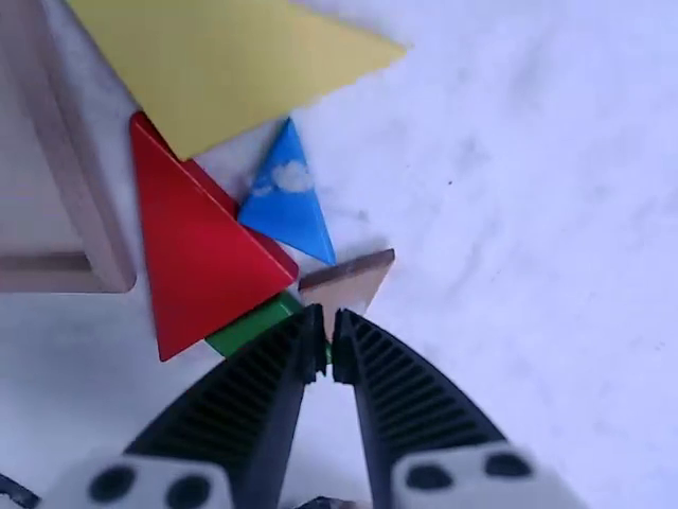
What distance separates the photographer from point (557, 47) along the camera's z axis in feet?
0.41

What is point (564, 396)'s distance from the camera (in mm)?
195

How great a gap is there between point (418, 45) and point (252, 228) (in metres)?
0.07

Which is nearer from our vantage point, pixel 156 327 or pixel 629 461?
pixel 156 327

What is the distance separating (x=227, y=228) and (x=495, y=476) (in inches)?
4.09

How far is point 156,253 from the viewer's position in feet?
0.51

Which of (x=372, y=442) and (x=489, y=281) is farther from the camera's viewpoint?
(x=489, y=281)

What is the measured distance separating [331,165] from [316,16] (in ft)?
0.14

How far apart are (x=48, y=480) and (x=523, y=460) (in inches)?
10.13

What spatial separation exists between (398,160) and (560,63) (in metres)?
0.05

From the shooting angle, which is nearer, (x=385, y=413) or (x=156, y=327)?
(x=385, y=413)

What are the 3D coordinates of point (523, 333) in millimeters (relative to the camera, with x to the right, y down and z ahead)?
(64, 29, 177)

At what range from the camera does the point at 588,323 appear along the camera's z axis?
173mm

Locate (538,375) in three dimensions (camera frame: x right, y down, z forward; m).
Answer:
(0.074, 0.048, 0.189)

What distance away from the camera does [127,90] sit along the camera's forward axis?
0.437 ft

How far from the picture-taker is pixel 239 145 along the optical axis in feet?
0.46

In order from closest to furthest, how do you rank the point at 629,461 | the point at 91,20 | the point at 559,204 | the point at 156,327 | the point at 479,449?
the point at 479,449 < the point at 91,20 < the point at 559,204 < the point at 156,327 < the point at 629,461

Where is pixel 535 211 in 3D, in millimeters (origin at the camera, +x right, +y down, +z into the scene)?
(58, -14, 150)

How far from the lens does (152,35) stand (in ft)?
0.38

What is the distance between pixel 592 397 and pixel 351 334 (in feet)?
0.42

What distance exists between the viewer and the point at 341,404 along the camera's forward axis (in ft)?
0.66

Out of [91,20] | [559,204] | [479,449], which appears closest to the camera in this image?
[479,449]

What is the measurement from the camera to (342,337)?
0.12 m
